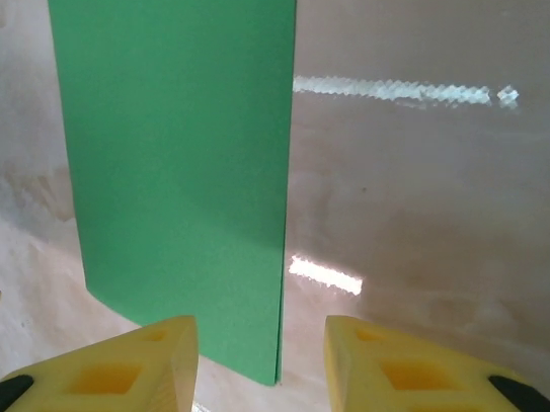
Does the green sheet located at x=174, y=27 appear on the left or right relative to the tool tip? Left.
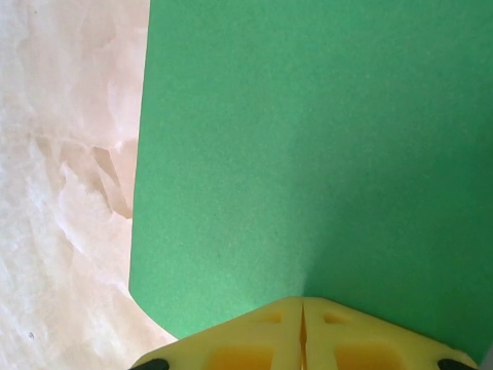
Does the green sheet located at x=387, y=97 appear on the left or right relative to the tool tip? Right.
